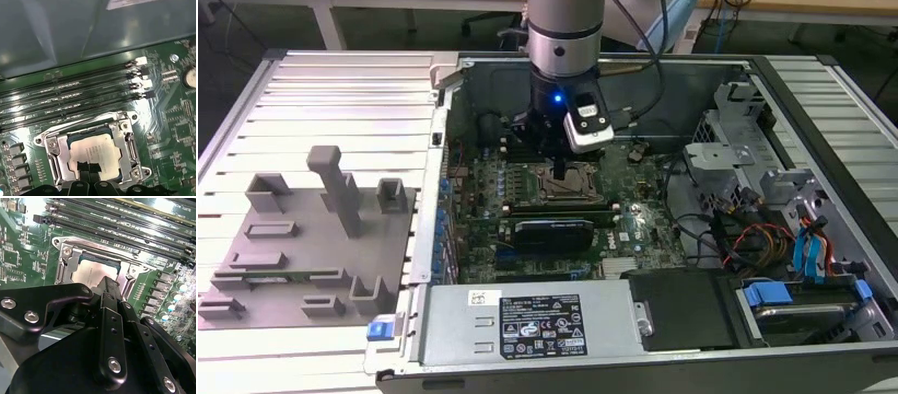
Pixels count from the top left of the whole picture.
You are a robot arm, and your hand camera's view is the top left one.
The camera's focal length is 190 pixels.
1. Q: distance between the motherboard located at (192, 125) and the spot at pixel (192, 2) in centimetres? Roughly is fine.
around 13 cm
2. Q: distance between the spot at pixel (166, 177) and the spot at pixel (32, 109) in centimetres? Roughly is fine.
around 15 cm
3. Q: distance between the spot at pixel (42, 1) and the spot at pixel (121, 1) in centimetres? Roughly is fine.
around 3 cm
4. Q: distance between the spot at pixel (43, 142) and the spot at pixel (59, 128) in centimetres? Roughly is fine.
around 2 cm
